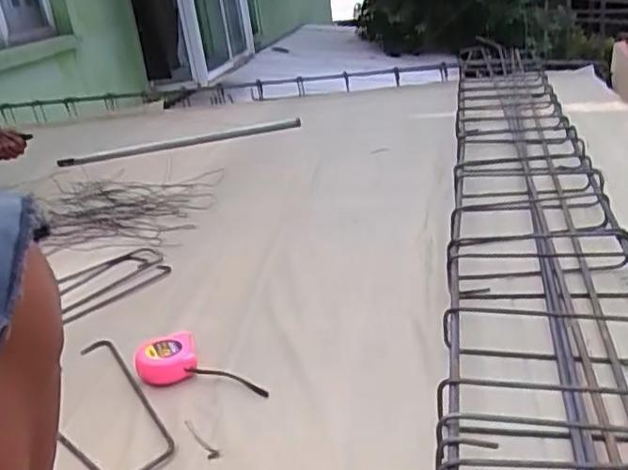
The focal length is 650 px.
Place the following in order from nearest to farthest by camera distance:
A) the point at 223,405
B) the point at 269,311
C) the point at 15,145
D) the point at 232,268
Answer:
the point at 223,405
the point at 269,311
the point at 232,268
the point at 15,145

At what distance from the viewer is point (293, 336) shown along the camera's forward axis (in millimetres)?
1111

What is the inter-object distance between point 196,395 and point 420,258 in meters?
0.57

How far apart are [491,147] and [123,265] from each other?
1.16 metres

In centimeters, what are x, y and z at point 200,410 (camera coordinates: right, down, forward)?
(-15.9, 24.6, 91.7)

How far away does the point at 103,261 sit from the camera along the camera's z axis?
1.50 metres

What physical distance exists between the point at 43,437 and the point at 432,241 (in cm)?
103.2

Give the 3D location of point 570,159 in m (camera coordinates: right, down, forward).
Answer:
(0.716, -0.212, 1.827)

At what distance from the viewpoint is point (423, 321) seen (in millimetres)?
1000

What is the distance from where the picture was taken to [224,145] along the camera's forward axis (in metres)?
2.85

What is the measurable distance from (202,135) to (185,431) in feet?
5.97

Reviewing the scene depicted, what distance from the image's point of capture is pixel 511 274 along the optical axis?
119.6cm

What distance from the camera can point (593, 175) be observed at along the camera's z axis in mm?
1481

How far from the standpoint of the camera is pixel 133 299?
4.221 ft

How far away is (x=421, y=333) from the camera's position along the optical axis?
98.6 cm

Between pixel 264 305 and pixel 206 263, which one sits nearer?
pixel 264 305

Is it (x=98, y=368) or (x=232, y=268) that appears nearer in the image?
(x=98, y=368)

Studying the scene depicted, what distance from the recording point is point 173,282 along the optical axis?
1.33m

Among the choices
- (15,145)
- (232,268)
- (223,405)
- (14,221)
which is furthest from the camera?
(15,145)

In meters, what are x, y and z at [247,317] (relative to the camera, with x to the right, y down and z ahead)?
(-0.121, 0.150, 1.189)

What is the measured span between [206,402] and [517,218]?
2.876ft

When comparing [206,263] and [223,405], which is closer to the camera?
[223,405]

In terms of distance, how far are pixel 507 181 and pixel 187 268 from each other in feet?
2.68
